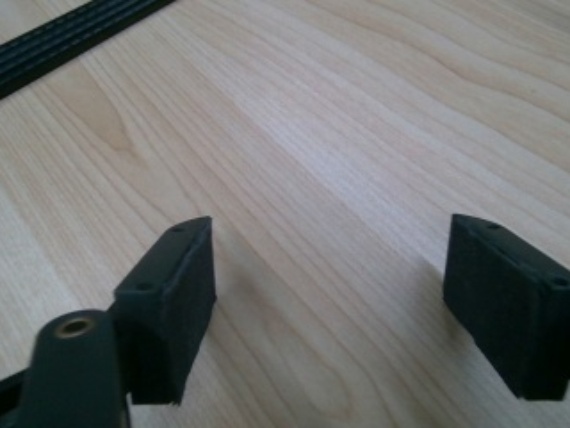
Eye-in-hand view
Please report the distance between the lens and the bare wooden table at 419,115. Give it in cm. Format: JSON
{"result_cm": 13.3}
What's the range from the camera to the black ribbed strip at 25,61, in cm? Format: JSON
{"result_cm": 15.3}
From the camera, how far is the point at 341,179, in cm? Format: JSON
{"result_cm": 12.3}
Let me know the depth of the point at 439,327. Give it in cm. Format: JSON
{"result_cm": 10.1}
